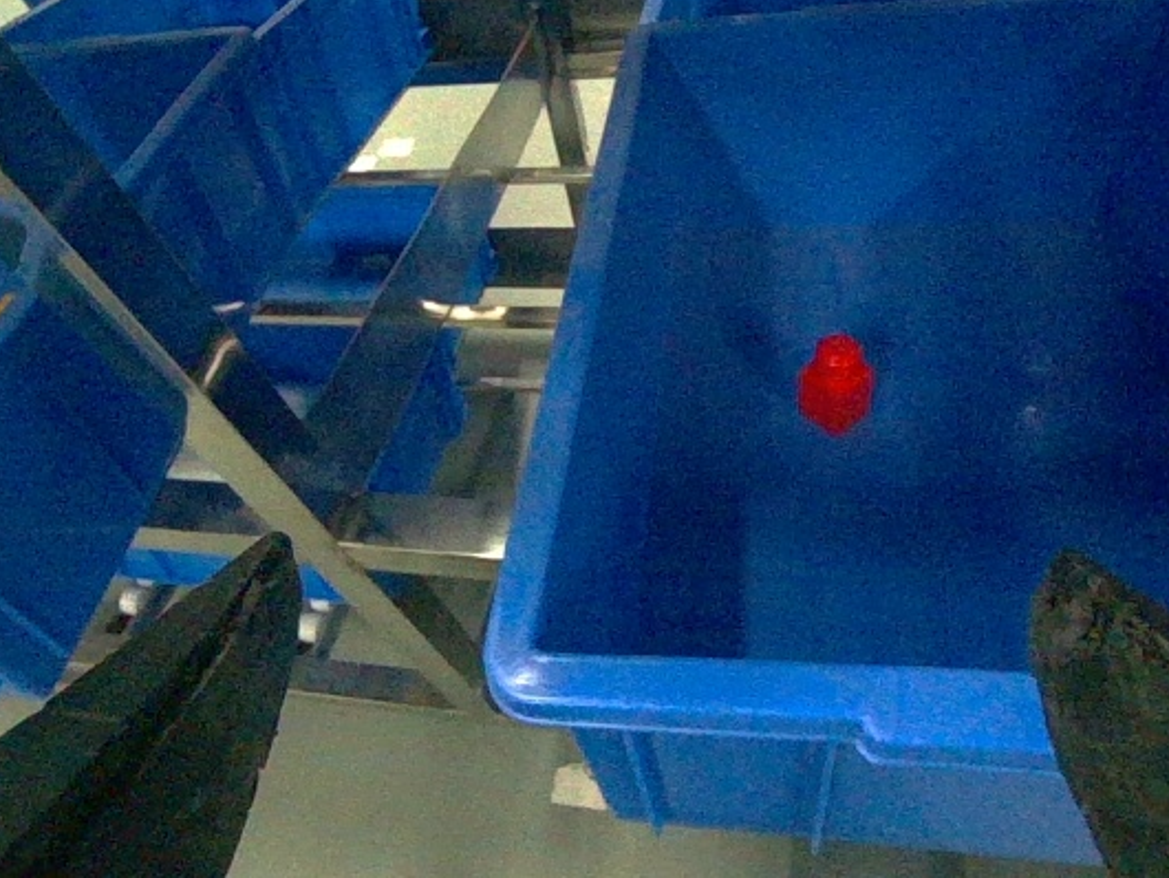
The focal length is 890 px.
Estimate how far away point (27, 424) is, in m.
0.466
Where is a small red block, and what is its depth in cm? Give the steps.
Position in the image: (834, 382)
Edge pixels: (805, 364), (869, 403)
Span in pixels = √((869 - 805)² + (403 - 364)²) = 75 px
Physical span ≈ 4.5 cm
Depth = focal length × physical span / span in pixels = 890 × 4.5 / 75 = 53.4 cm
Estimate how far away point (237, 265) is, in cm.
68.0
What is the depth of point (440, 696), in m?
0.863
